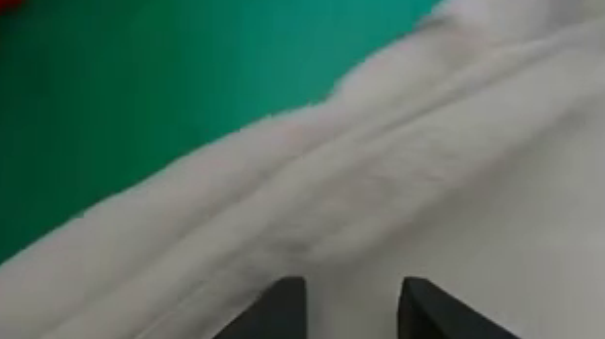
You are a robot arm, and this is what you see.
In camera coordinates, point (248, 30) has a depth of 20.6 cm.
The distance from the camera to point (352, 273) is 15.5 cm.
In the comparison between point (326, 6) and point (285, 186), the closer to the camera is point (285, 186).
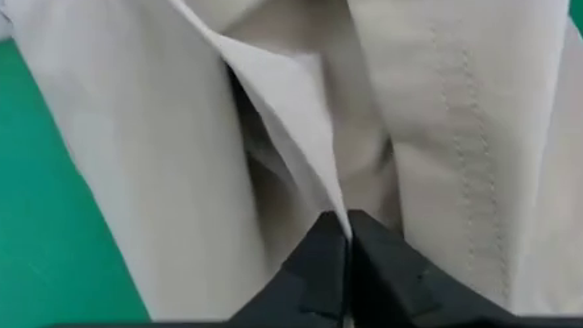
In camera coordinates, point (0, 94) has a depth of 20.1 cm.
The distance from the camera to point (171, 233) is 19.9 cm.
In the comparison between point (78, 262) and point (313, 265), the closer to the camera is point (313, 265).
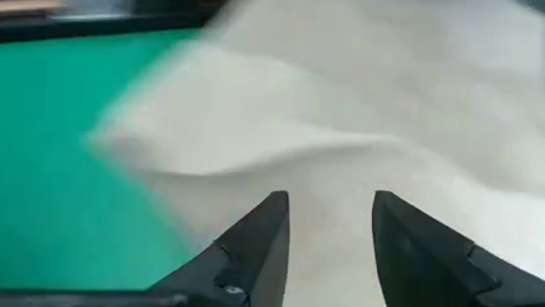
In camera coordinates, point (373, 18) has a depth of 35.8 cm.
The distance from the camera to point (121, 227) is 28.4 cm.
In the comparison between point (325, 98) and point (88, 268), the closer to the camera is point (88, 268).
